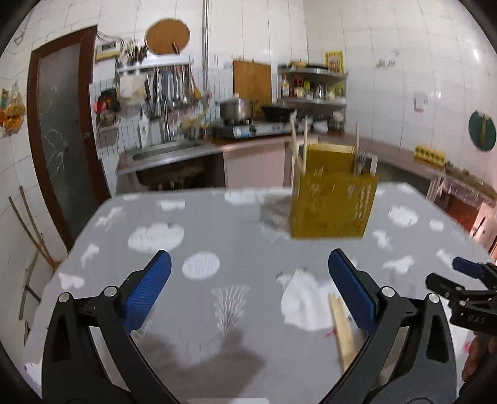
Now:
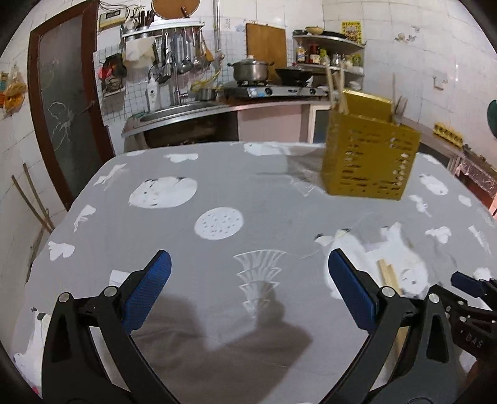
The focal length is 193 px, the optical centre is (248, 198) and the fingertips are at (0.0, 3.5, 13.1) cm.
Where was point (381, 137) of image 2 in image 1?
[338, 189]
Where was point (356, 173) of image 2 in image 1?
[317, 220]
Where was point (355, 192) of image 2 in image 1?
[317, 234]
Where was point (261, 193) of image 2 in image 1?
[235, 240]
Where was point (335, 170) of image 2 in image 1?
[297, 218]
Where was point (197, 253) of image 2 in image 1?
[184, 289]
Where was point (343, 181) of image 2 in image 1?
[305, 227]
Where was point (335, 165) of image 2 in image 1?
[297, 215]
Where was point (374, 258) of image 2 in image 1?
[326, 292]
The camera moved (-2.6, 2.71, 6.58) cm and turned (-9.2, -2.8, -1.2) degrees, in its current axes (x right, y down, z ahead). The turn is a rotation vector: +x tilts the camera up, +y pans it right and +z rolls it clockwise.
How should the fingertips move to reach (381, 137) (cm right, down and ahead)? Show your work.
Same point in image 1: (338, 189)
Lens distortion: too large to triangulate
Depth by eye: about 21.8 cm
Right of the camera: about 19.1 cm
Down from the camera: about -8.6 cm
From the fingertips = (right, down, depth) - fingertips = (19.1, -8.6, 21.8) - (0.0, 3.5, 13.1) = (19.1, -12.1, 8.7) cm
Would closing now pinch that exact spot? no
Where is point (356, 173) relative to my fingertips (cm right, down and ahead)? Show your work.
Same point in image 1: (317, 220)
Lens distortion: too large to triangulate
Depth by eye: about 25.8 cm
Right of the camera: about 16.4 cm
Down from the camera: about -3.7 cm
From the fingertips = (right, down, depth) - fingertips = (16.4, -3.7, 25.8) - (0.0, 3.5, 13.1) = (16.4, -7.2, 12.7) cm
Would closing now pinch that exact spot? no
